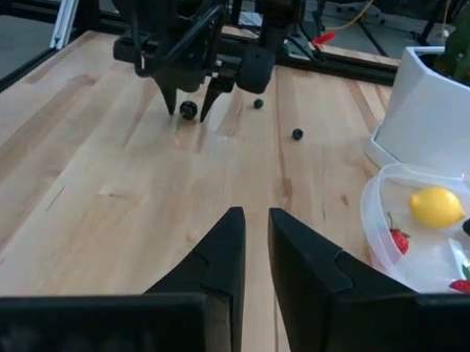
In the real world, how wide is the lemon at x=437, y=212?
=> 5.0 centimetres
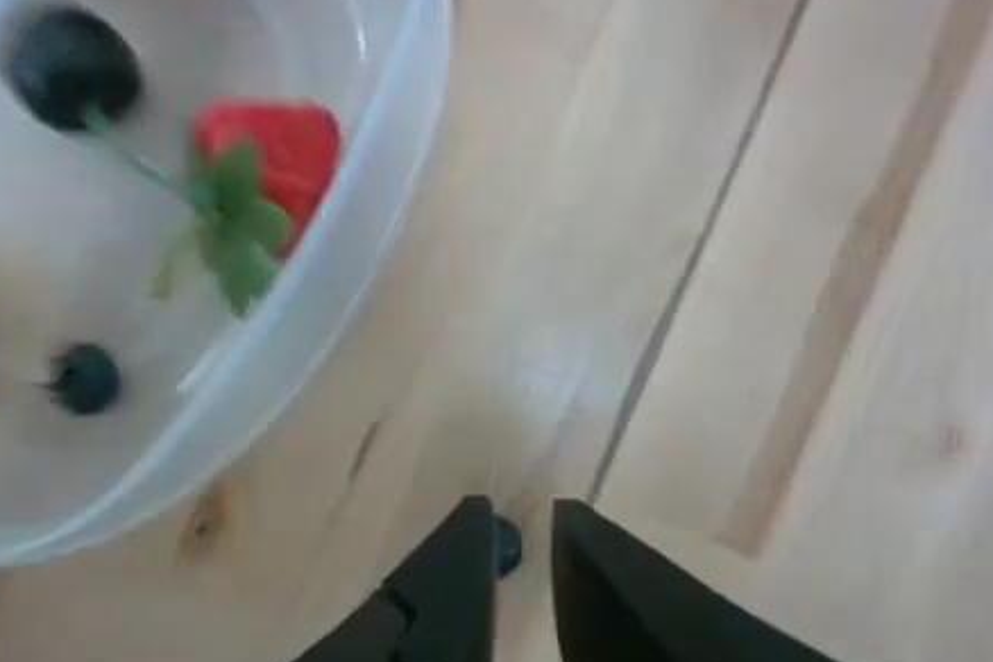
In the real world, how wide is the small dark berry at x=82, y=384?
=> 1.7 centimetres
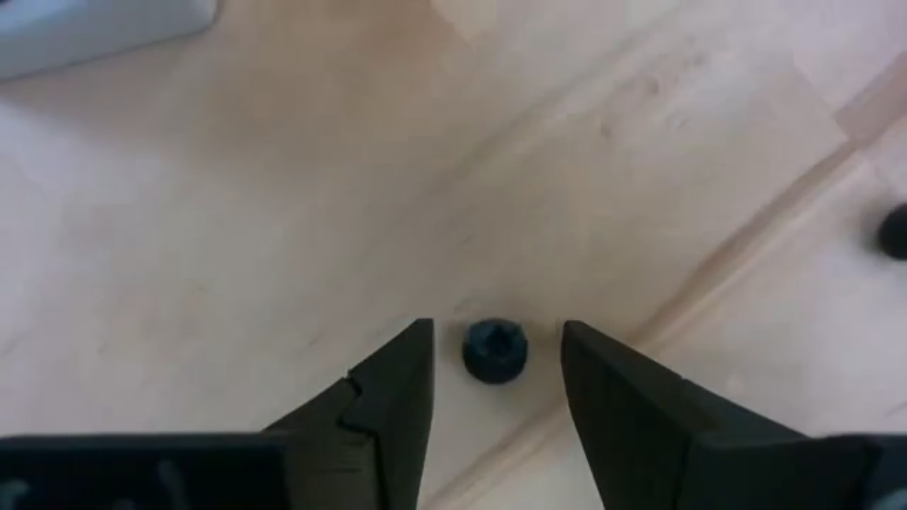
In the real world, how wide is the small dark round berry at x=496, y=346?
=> 1.6 centimetres
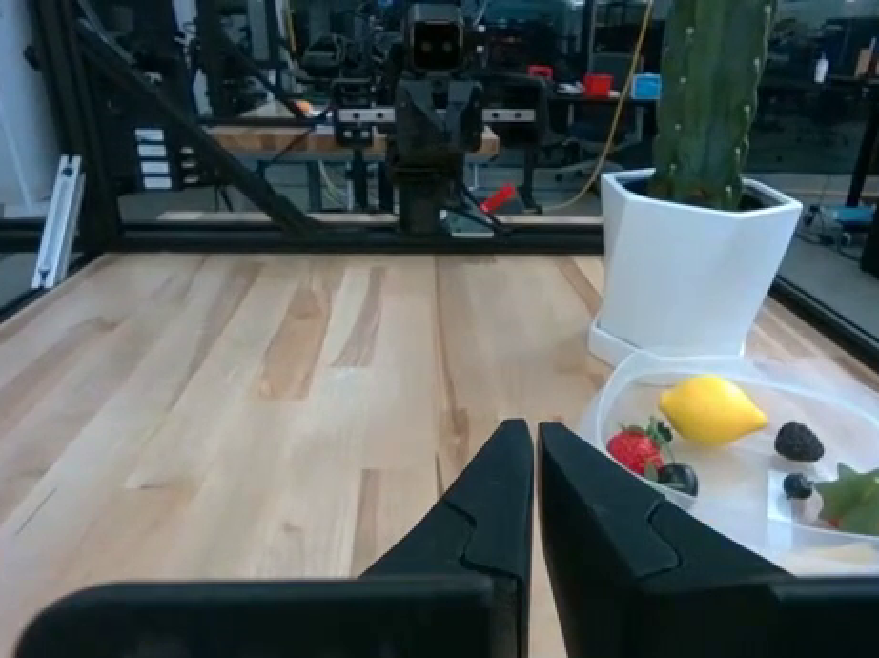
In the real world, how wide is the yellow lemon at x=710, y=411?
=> 4.7 centimetres
